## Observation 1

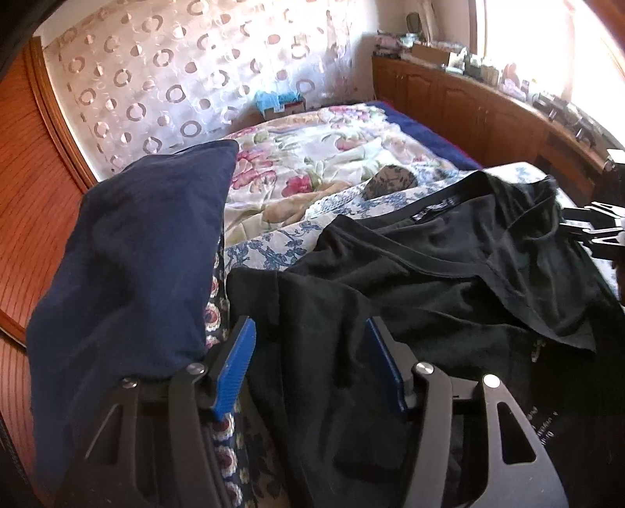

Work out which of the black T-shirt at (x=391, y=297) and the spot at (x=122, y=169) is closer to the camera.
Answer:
black T-shirt at (x=391, y=297)
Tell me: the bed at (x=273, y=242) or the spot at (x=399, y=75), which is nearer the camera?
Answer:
bed at (x=273, y=242)
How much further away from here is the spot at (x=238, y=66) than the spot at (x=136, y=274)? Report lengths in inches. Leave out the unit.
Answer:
44.8
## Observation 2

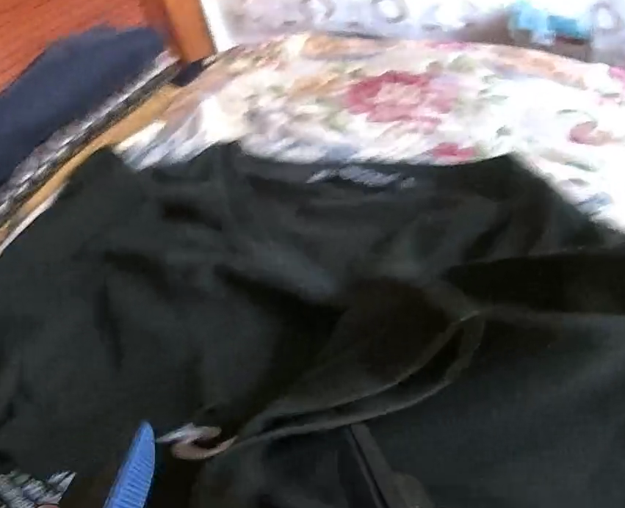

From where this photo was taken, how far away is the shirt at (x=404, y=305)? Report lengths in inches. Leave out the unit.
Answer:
6.1
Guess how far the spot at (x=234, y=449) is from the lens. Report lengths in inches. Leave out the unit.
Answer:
5.4
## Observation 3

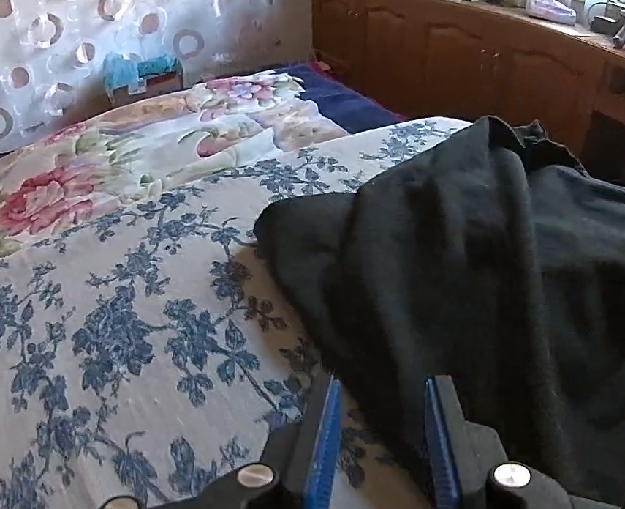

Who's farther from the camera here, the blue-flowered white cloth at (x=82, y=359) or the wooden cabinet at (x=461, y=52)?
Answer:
wooden cabinet
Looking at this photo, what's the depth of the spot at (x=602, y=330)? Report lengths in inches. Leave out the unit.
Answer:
7.0
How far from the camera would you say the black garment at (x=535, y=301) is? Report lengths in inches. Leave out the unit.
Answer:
7.1
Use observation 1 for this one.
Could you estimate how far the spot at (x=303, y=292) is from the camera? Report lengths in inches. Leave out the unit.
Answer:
6.1
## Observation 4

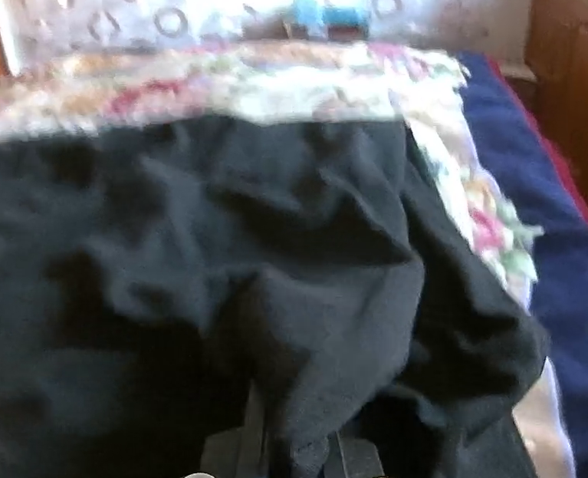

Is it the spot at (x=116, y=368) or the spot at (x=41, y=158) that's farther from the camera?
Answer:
spot at (x=41, y=158)
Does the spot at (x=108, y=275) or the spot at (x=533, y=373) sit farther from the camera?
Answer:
spot at (x=108, y=275)
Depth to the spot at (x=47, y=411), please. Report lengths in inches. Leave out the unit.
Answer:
5.4
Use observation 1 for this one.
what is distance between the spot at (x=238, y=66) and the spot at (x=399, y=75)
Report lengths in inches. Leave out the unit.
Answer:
46.4
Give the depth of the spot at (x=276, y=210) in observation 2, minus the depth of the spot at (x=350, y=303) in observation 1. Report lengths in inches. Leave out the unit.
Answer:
3.4
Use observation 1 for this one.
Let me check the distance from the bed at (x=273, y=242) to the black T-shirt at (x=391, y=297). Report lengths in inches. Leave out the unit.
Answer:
4.6
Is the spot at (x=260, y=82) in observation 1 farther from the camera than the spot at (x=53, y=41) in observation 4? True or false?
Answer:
false
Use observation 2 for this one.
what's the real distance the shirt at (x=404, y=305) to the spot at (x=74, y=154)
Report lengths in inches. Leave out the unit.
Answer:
10.4
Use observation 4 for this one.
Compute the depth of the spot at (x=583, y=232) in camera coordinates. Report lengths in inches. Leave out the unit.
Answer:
24.4
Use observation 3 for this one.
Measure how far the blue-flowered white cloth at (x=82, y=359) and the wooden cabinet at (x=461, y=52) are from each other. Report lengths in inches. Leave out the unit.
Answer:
58.7
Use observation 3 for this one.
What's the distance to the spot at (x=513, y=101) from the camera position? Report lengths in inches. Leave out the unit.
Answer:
49.6
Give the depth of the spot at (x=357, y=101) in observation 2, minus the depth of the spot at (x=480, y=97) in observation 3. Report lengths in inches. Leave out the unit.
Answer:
-15.7
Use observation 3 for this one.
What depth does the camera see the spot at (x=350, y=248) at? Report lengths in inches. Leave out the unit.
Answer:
9.7
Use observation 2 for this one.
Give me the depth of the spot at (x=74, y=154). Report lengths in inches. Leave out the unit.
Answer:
11.6
